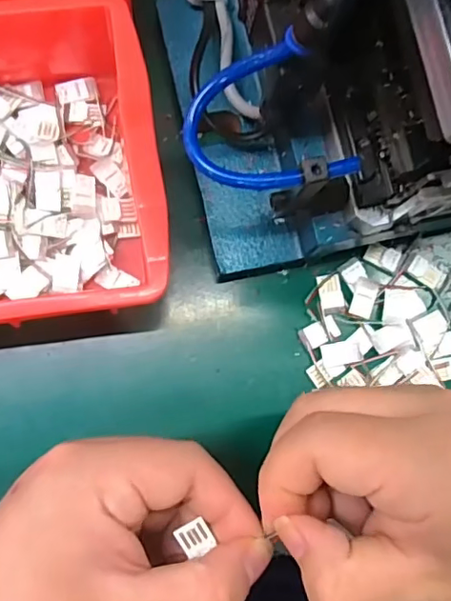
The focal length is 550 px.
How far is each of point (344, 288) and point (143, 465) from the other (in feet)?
0.499

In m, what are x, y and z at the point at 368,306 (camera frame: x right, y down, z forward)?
(0.075, 0.003, 0.290)

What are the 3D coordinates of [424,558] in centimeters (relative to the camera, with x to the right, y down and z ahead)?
(6.3, 8.1, 17.2)

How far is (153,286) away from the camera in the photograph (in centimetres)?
22.2

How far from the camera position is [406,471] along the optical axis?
6.49 inches

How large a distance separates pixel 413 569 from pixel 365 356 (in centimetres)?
12.6

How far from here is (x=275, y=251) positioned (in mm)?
276

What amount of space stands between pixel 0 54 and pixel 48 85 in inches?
0.99

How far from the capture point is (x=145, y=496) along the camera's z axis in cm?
18.2

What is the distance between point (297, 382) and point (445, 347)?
0.266 ft

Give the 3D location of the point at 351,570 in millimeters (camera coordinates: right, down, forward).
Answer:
(39, 84, 168)

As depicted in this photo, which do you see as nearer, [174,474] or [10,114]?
[174,474]

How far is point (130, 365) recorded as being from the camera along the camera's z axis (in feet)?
0.906

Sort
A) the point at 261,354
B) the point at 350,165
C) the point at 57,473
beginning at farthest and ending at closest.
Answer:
the point at 261,354
the point at 350,165
the point at 57,473

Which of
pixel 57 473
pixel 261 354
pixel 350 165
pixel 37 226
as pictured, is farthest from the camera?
pixel 261 354

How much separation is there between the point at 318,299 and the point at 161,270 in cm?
10.0

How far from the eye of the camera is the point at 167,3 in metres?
0.283

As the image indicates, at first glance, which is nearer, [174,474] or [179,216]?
[174,474]

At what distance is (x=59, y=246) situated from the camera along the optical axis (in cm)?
26.7

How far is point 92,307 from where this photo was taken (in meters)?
0.222

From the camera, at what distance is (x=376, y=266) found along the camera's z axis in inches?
11.56

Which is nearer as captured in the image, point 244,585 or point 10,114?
point 244,585

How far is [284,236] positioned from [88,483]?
0.507ft
